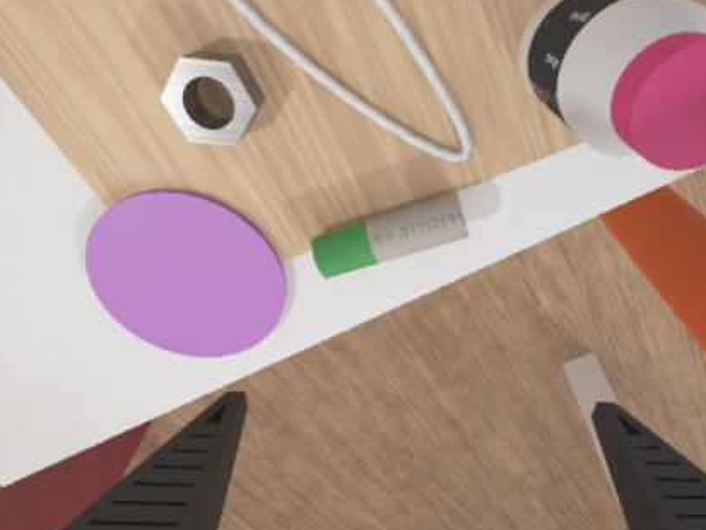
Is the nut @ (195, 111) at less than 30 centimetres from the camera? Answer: Yes.
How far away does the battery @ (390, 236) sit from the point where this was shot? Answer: 21.6 centimetres.
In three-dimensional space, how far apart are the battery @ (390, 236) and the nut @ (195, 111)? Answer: 9.5 centimetres.
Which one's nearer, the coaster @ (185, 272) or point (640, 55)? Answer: Point (640, 55).
